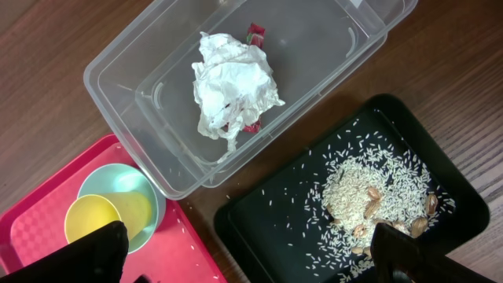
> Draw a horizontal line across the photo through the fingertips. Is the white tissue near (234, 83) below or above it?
above
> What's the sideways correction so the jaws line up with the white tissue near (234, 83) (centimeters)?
left: 2 centimeters
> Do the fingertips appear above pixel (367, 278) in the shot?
yes
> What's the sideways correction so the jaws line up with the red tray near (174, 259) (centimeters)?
left: 11 centimeters
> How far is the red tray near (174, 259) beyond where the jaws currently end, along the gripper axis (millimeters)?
188 millimeters
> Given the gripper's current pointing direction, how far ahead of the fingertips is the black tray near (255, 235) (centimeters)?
19 centimeters
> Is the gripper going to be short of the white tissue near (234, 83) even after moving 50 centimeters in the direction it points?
no
